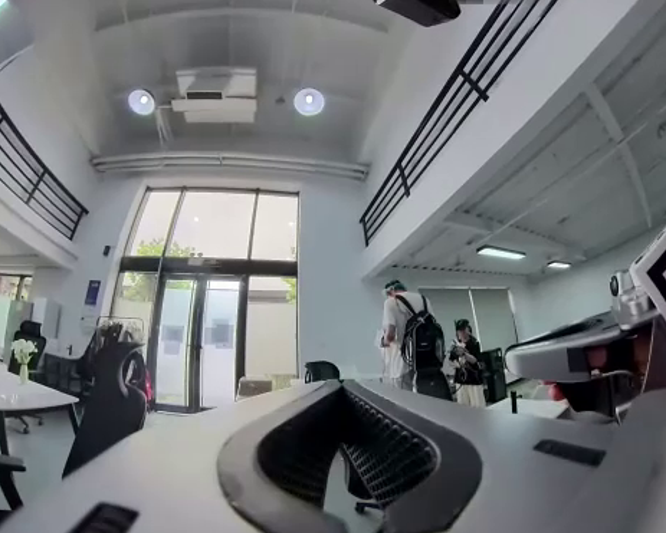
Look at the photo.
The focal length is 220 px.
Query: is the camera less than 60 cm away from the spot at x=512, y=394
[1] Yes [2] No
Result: 2
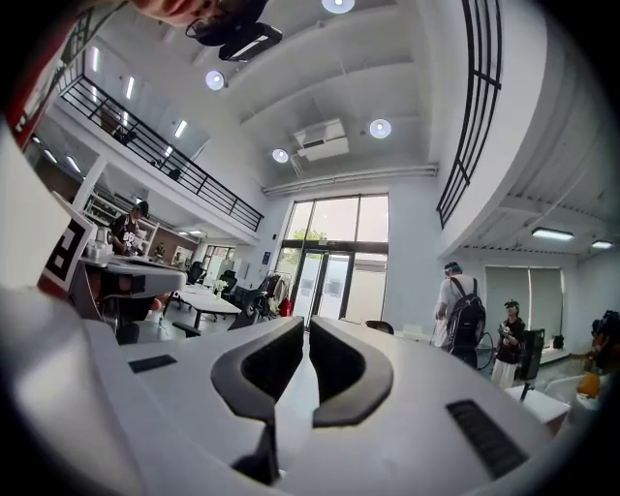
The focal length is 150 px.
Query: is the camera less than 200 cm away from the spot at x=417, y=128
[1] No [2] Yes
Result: 1
